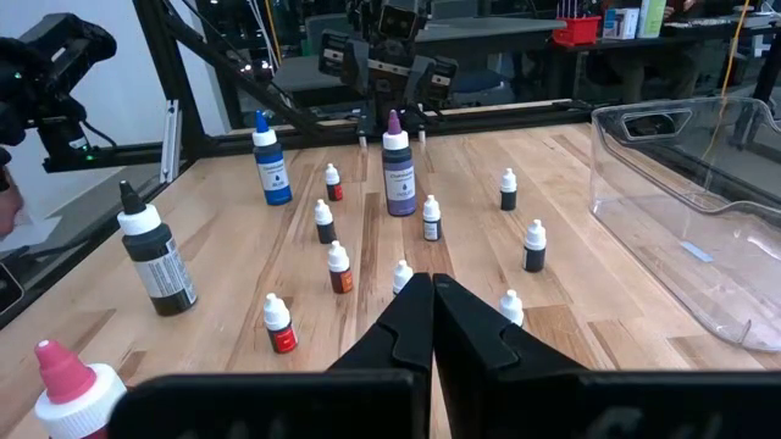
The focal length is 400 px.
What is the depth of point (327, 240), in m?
0.426
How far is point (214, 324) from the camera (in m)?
0.328
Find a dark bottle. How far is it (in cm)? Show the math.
Pixel: (148, 239)
Opposite edges: (120, 183), (182, 310)
Span in pixels = √((182 - 120)² + (310 - 183)²) = 141 px
Real span ≈ 11.8 cm
Distance from the camera = focal length × real span / span in pixels = 400 × 11.8 / 141 = 33.5 cm
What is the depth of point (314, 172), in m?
0.608
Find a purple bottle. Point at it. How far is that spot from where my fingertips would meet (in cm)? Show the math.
Where the fingertips would meet: at (434, 287), depth ≈ 10.9 cm
Purple bottle: at (397, 153), depth ≈ 43.3 cm
Ahead = object depth - fingertip depth = 43.3 - 10.9 = 32.4 cm
Right of the fingertips ≈ -0.9 cm
Down from the fingertips ≈ -9.2 cm
Distance = √(ahead² + right² + down²) = √(32.4² + (-0.9)² + (-9.2)²) = 33.7 cm
